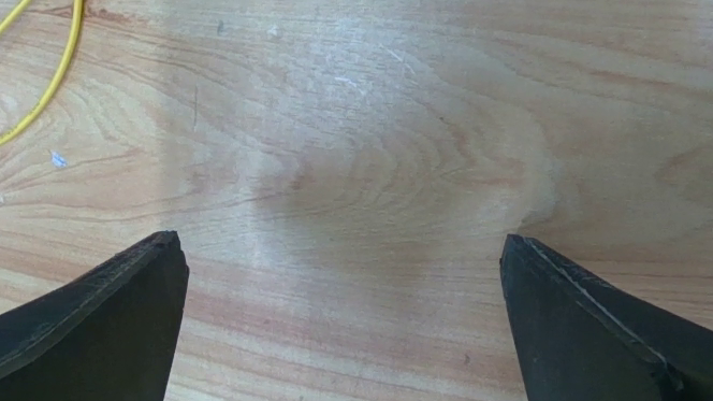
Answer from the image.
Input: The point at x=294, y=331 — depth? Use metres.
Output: 0.177
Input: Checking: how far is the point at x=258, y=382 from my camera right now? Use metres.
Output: 0.185
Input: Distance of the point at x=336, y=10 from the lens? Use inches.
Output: 6.0
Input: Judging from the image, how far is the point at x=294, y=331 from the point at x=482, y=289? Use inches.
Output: 2.0
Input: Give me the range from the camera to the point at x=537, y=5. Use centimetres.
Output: 13.8
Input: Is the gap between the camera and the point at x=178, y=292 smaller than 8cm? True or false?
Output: false
